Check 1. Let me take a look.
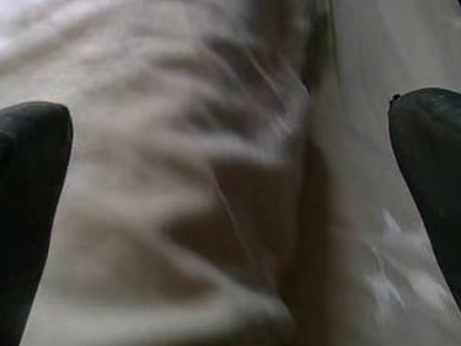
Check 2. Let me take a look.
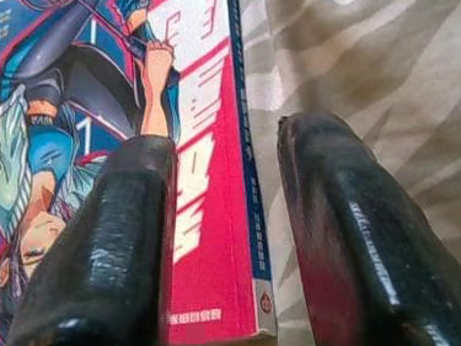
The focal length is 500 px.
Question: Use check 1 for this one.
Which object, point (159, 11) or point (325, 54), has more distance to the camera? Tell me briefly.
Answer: The more distant is point (325, 54).

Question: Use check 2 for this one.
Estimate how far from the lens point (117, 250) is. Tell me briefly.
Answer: 61 mm.

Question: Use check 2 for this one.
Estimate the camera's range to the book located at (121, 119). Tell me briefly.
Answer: It's roughly 212 mm from the lens.

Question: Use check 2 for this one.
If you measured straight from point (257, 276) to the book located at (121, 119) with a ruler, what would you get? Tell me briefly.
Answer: My estimate is 91 mm.

